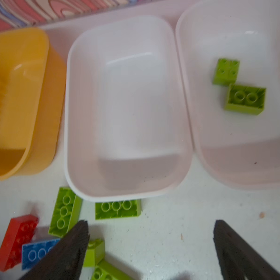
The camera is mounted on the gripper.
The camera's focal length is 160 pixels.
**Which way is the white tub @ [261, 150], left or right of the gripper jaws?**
Right

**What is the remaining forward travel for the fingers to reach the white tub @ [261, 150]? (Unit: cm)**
12.9 cm

